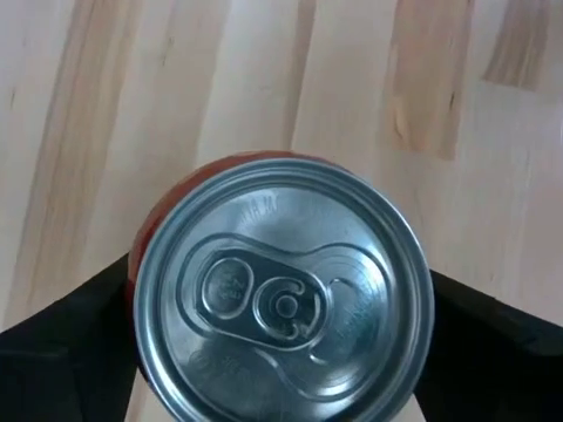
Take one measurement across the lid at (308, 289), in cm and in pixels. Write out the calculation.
Real size ≈ 5.3 cm
Edge pixels: (137, 289), (431, 289)
Size in pixels = 431 − 137 = 294 px
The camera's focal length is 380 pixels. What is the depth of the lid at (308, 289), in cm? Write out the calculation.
Distance from the camera = focal length × real size ÷ size in pixels = 380 × 5.3 ÷ 294 = 6.9 cm
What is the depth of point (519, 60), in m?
0.21
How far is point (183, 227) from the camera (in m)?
0.07
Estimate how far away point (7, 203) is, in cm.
18.4
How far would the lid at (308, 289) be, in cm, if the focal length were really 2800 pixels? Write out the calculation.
Distance from the camera = focal length × real size ÷ size in pixels = 2800 × 5.3 ÷ 294 = 50.5 cm
